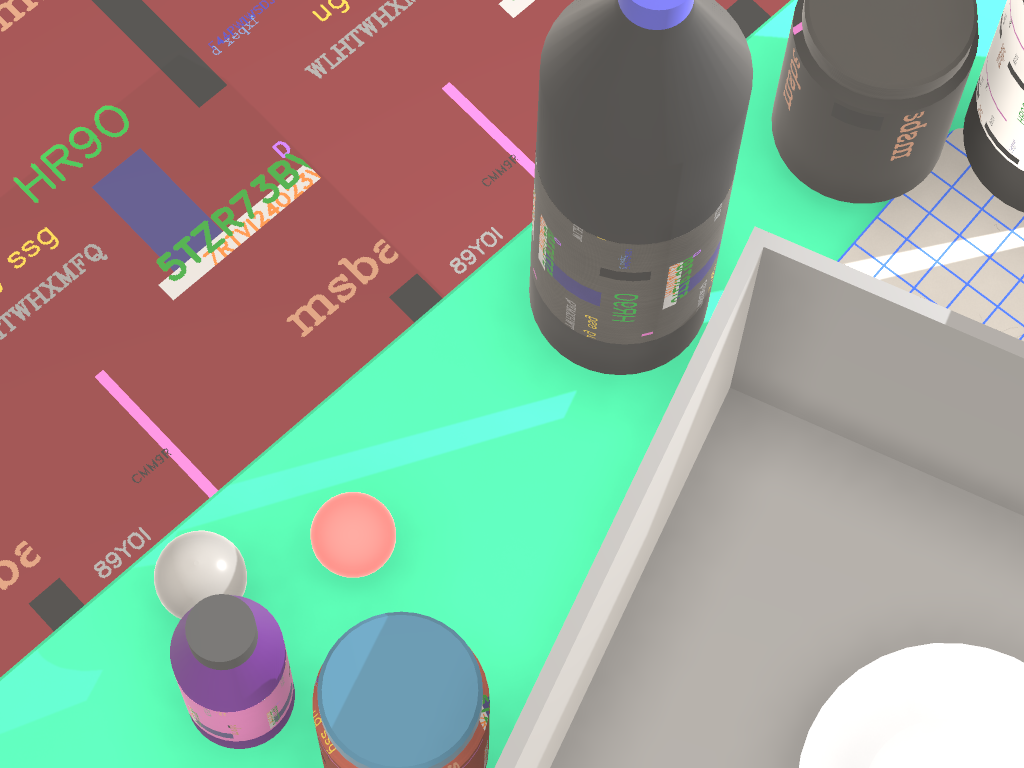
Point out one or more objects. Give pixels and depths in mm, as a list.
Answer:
- jar (402, 697): 1188 mm
- bottle (233, 671): 1201 mm

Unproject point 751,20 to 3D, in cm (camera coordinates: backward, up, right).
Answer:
(-235.4, 30.5, 20.1)

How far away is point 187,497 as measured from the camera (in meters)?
2.20

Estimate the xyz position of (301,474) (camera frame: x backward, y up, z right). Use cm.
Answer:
(-133.6, -4.3, -10.0)

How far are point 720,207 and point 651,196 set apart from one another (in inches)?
2.57

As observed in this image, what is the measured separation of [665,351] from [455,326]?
104 mm

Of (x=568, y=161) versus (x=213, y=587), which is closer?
(x=568, y=161)

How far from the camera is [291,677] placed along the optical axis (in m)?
1.27

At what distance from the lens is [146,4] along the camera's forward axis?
92.61 inches

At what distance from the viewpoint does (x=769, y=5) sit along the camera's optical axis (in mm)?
2360

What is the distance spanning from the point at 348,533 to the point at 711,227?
219 mm

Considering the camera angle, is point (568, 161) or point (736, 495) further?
point (736, 495)

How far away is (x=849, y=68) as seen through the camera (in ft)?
4.18

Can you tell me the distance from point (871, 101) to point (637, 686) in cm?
29.0

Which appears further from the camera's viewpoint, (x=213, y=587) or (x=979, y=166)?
(x=979, y=166)

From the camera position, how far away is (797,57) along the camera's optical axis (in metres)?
1.30

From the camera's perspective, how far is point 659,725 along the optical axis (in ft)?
4.23

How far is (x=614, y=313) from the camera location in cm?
128.5
